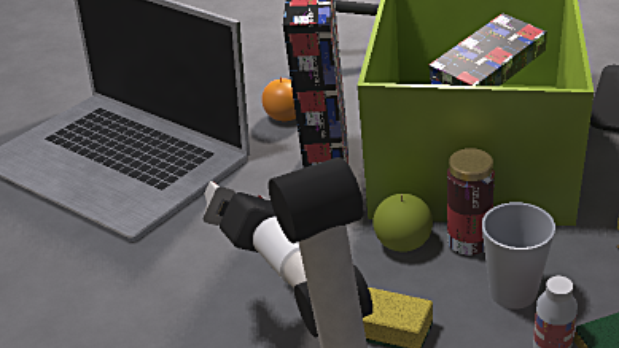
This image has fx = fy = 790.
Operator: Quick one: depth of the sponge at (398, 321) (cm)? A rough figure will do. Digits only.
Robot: 92
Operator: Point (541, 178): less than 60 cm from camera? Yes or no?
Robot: no
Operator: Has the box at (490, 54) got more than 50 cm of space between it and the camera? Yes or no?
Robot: yes
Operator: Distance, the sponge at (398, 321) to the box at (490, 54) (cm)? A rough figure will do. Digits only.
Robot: 45
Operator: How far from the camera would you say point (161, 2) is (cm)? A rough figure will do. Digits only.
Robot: 127
